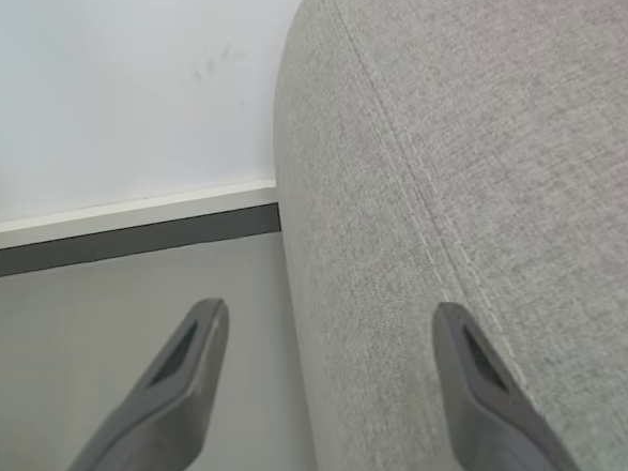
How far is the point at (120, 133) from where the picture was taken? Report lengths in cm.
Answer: Around 51.1 cm.
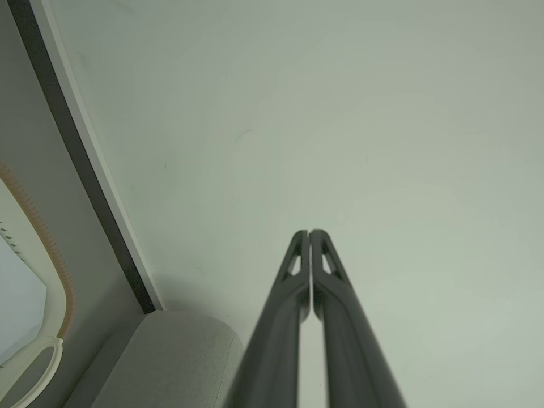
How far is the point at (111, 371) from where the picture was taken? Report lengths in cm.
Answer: Around 58.6 cm.
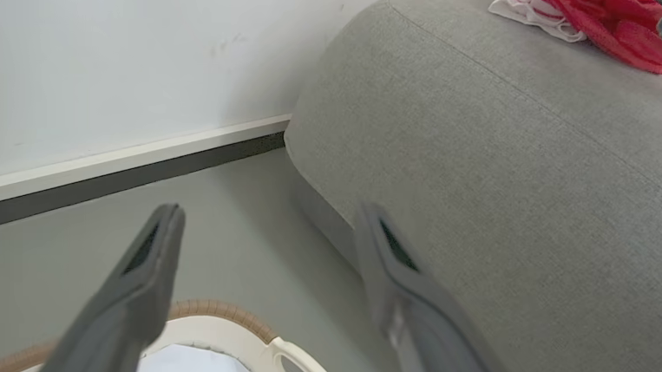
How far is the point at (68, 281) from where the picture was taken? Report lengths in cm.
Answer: Around 42.8 cm.
